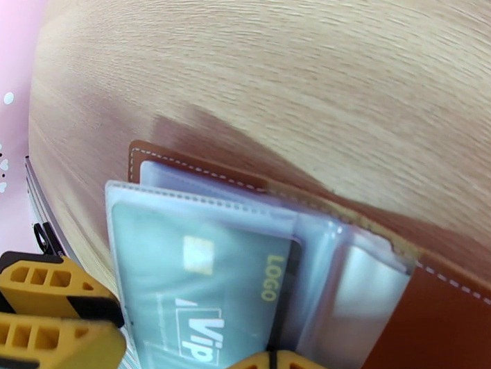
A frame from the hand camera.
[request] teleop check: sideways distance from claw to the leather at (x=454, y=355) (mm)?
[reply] right: 47
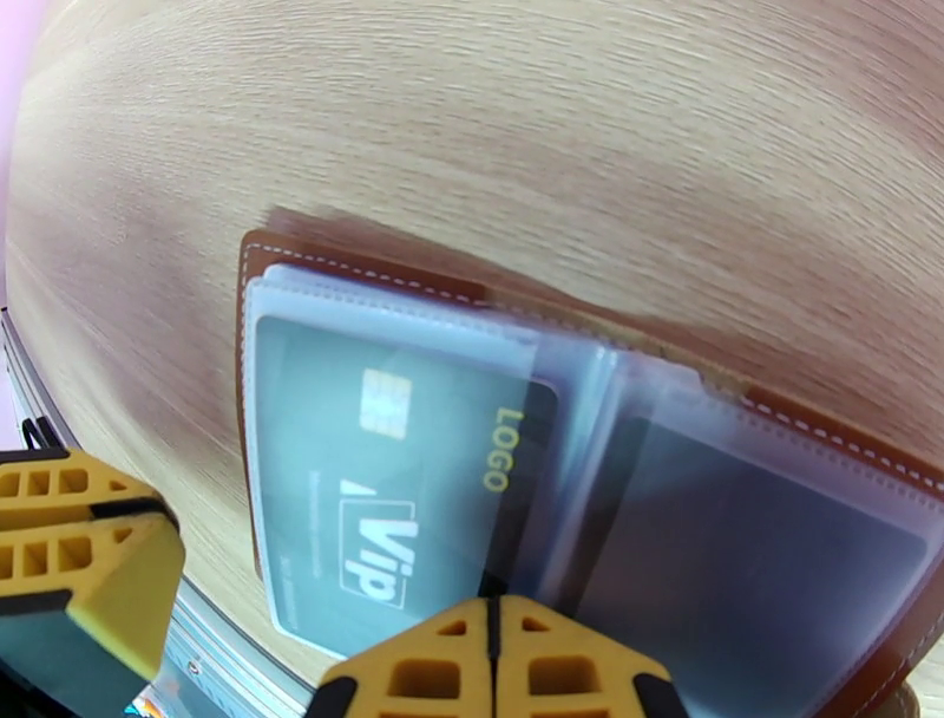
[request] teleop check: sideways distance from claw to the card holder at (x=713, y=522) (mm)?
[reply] right: 33
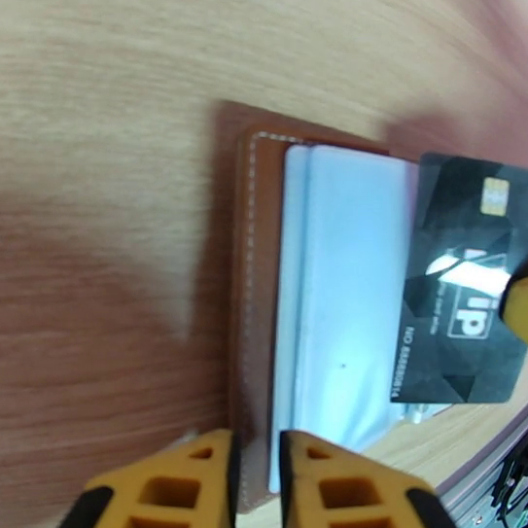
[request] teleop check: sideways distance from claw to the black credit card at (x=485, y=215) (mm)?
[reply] right: 70
